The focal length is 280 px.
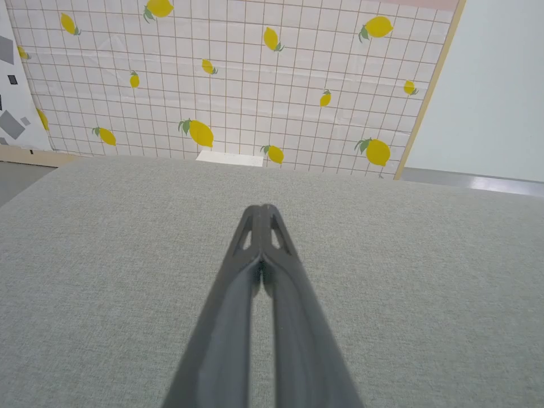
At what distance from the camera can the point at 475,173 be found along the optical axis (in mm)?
1162

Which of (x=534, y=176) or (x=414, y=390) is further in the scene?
(x=534, y=176)

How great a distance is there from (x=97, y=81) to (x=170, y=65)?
252 millimetres

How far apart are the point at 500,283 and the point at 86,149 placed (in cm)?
115.0

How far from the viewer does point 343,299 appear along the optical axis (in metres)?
0.239

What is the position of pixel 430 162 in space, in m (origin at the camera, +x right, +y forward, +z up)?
(0.623, 1.140, 0.166)

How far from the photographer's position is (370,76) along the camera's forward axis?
80.4cm

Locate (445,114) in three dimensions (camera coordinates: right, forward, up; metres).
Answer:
(0.617, 1.027, 0.321)

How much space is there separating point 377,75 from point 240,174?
617 millimetres

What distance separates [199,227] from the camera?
29.3cm

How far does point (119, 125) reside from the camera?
2.960 feet

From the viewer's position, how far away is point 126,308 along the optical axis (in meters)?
0.210

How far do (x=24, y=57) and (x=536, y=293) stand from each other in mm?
1256

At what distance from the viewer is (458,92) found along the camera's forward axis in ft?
3.215

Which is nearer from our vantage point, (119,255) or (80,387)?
(80,387)

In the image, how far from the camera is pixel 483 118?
3.386 ft

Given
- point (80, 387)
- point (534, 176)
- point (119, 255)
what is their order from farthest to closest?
point (534, 176), point (119, 255), point (80, 387)

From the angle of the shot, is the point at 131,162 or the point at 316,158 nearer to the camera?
the point at 131,162

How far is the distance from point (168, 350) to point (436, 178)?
1249 millimetres

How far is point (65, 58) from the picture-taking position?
77.3cm

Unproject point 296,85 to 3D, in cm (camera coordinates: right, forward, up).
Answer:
(7.0, 82.1, 35.3)

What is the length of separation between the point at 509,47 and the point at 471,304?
1.050 metres

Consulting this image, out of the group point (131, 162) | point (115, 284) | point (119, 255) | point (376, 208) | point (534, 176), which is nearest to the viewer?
point (115, 284)
